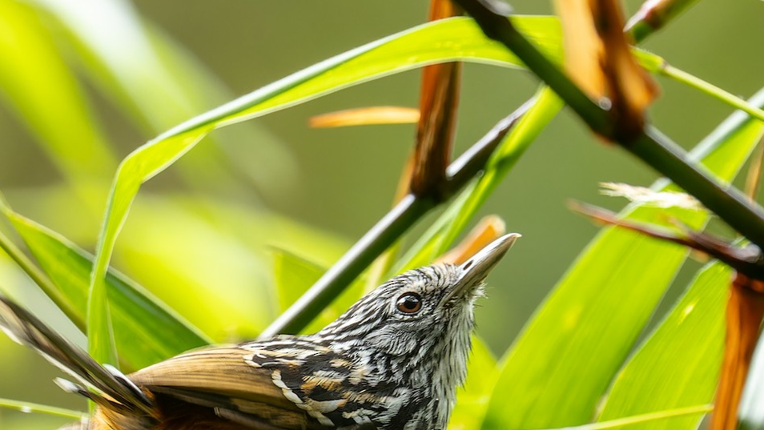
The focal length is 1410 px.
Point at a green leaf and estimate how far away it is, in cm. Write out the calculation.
Pixel: (295, 94)
Edge pixels: (99, 239), (548, 17)
Span in the image = √((548 − 99)² + (239 − 17)²) = 501 px
Real span ≈ 9.8 cm
Depth = focal length × real span / span in the image = 1410 × 9.8 / 501 = 27.6 cm
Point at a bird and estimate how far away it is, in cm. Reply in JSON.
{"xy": [282, 407], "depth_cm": 32.7}
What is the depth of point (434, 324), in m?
0.367
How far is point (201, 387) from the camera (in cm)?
31.4
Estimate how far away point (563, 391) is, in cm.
32.0
